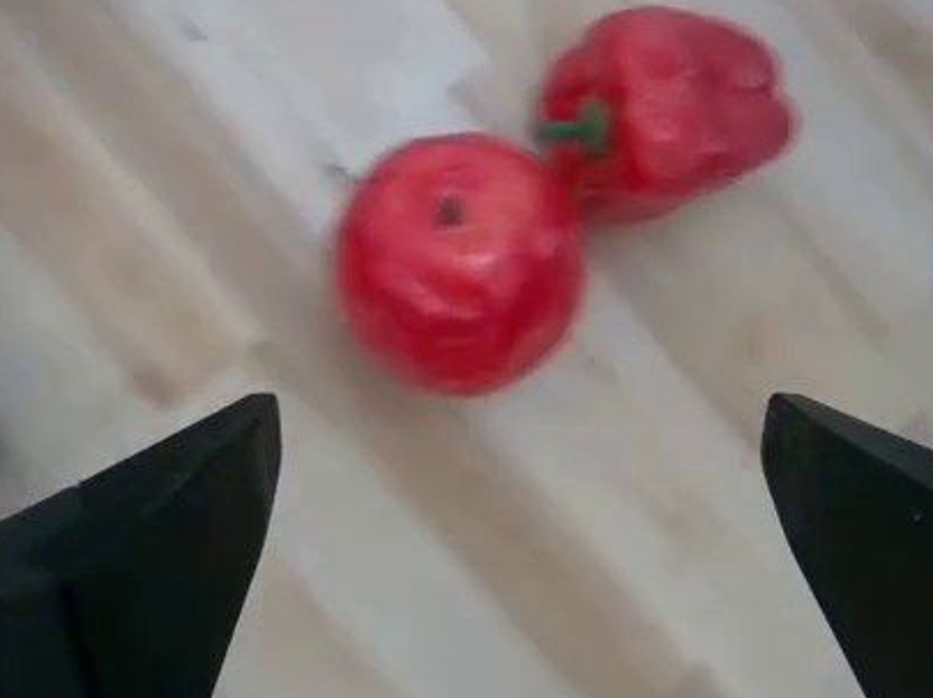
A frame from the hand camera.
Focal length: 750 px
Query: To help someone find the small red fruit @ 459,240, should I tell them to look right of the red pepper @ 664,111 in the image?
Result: no
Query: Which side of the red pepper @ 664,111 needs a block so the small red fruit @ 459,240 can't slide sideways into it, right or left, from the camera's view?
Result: left
